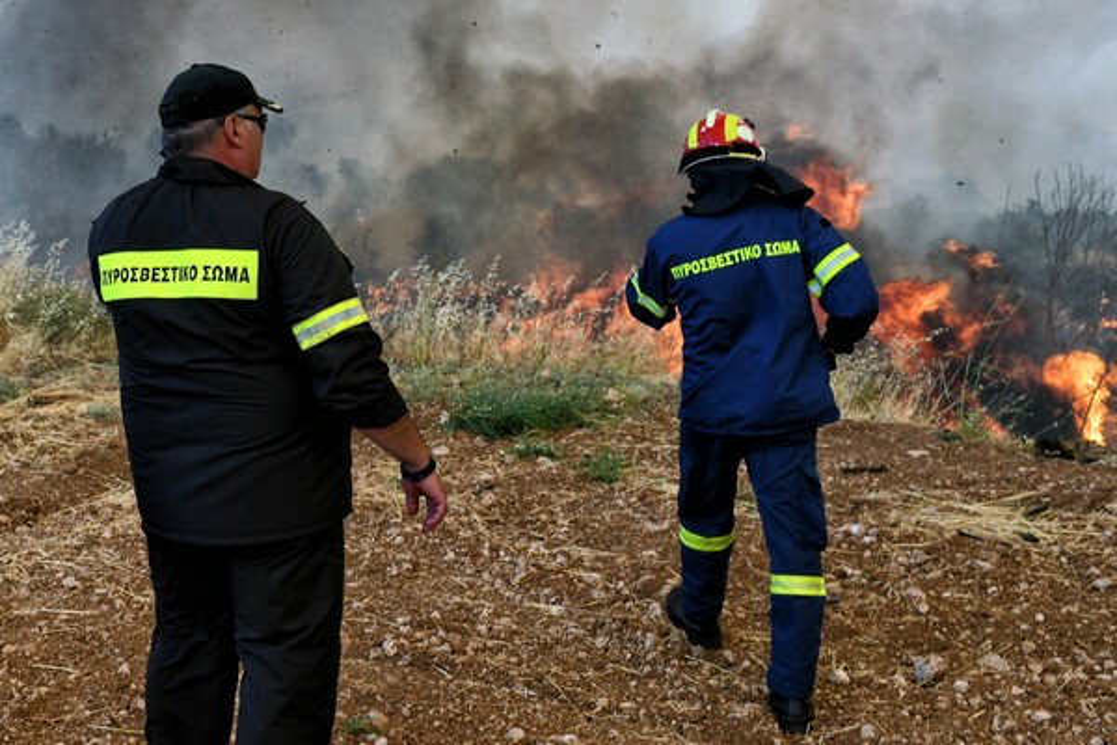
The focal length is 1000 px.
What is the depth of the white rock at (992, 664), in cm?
343.9
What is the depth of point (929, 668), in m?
3.357
